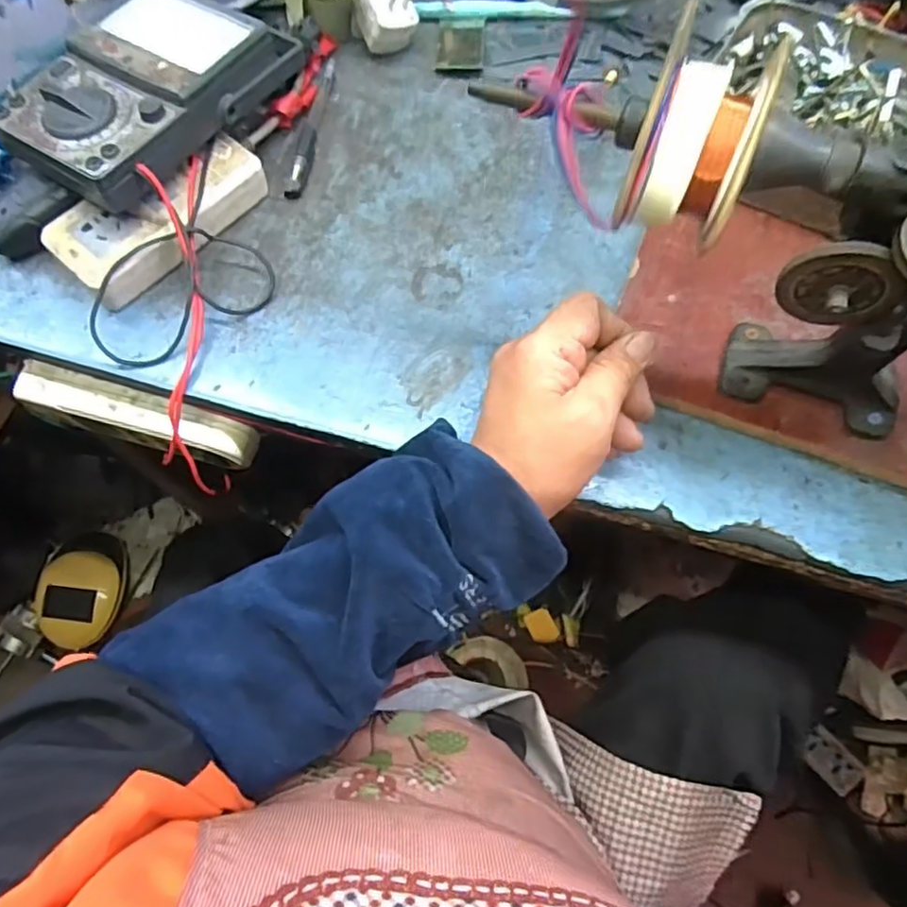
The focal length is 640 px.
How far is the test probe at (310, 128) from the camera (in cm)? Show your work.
Edges: (332, 57), (287, 199)
Physical span ≈ 11.6 cm
Span in the image = √((332 - 287)² + (199 - 57)²) = 149 px
Depth = focal length × physical span / span in the image = 640 × 11.6 / 149 = 49.8 cm
